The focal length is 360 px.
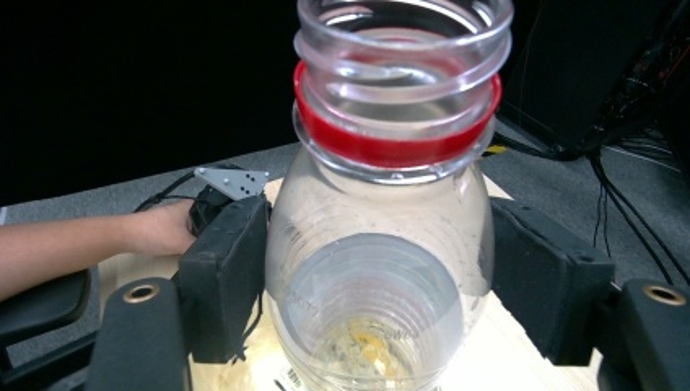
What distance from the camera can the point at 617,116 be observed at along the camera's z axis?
166.3 cm

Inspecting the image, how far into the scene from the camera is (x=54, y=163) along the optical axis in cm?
87.9

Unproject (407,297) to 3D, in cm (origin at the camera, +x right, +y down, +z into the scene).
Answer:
(1.3, 2.1, 7.3)

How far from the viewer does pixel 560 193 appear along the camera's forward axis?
149.8cm

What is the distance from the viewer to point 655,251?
1286 mm

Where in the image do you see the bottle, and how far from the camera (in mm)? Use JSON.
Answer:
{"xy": [383, 245], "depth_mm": 70}

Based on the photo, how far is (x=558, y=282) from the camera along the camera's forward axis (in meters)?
0.069

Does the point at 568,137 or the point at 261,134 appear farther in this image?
the point at 568,137

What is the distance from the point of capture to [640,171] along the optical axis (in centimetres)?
160.4

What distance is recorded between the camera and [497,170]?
159.7cm

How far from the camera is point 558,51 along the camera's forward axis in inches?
60.42

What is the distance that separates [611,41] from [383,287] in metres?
1.775

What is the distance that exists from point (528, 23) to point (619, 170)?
2.587ft

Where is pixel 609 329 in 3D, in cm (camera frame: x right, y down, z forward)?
(4.9, 2.5, 6.4)

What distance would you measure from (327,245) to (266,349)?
0.342m

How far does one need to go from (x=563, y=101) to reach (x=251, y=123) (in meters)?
1.392

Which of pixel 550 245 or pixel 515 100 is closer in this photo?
pixel 550 245

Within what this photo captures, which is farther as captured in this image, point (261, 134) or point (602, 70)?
point (602, 70)
